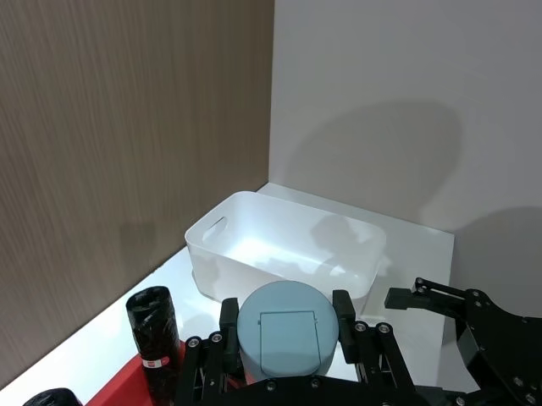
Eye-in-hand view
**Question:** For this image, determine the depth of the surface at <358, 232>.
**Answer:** 59.0cm

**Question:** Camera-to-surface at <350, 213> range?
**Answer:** 83.3cm

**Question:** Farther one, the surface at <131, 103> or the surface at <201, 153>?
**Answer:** the surface at <201, 153>

